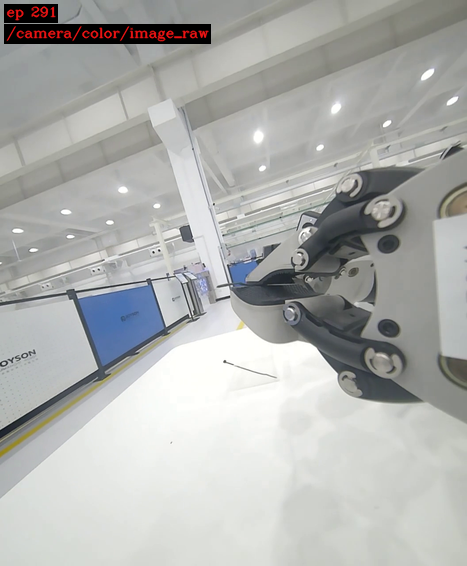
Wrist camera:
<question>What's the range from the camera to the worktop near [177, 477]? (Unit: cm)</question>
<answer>21.9cm or so.</answer>
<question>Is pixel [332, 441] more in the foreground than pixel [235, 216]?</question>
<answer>Yes.</answer>
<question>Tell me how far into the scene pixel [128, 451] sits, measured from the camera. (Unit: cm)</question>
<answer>Approximately 27.4cm.</answer>
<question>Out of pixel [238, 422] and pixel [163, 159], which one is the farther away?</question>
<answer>Pixel [163, 159], I'd say.</answer>
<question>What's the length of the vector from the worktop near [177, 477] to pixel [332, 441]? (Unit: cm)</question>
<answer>I get 17.4cm.</answer>
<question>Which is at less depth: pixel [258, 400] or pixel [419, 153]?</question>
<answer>I'd say pixel [258, 400].</answer>
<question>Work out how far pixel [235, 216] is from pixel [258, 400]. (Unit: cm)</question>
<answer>They're about 582.5cm apart.</answer>
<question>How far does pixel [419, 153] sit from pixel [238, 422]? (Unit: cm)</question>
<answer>It's about 673.1cm.</answer>
